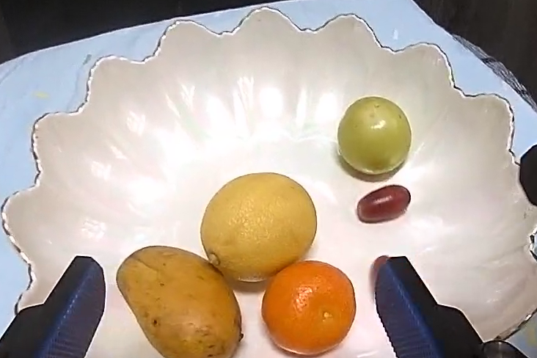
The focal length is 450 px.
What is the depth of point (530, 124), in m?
0.307
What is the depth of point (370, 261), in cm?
24.3
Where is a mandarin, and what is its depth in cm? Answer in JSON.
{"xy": [308, 304], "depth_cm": 19.3}
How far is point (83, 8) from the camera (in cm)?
61.2
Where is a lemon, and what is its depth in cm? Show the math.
Pixel: (259, 224)
Edges: (207, 254), (308, 193)
Size in pixels = √((308 - 207)² + (254 - 193)²) = 118 px
Physical size ≈ 5.8 cm
Distance = focal length × physical size / size in pixels = 450 × 5.8 / 118 = 22.1 cm
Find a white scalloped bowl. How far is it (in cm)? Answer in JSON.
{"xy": [254, 98], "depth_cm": 31.7}
